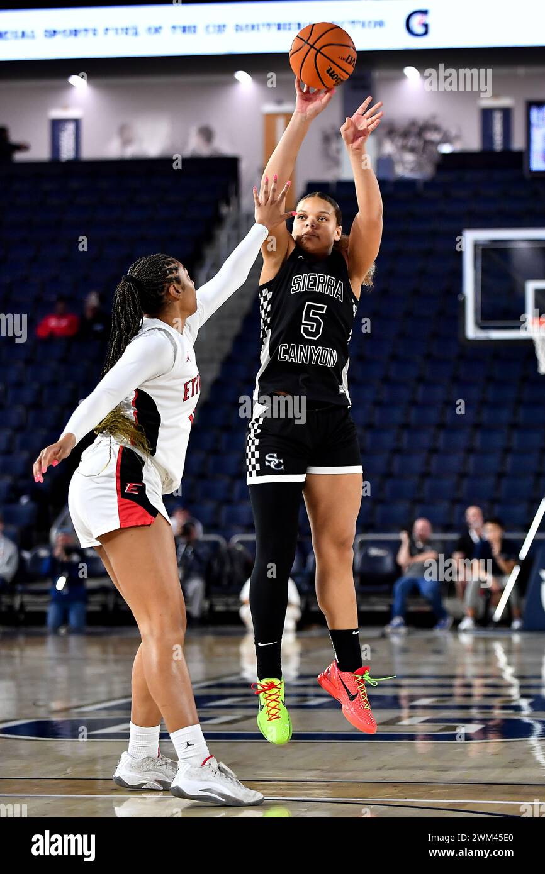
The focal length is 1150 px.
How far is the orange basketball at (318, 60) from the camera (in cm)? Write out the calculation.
Edge pixels: (322, 21), (322, 90)
True size ≈ 26.2 cm
Apparent size = 90 - 21 = 69 px
Depth = focal length * true size / apparent size = 1150 * 26.2 / 69 = 436.7 cm
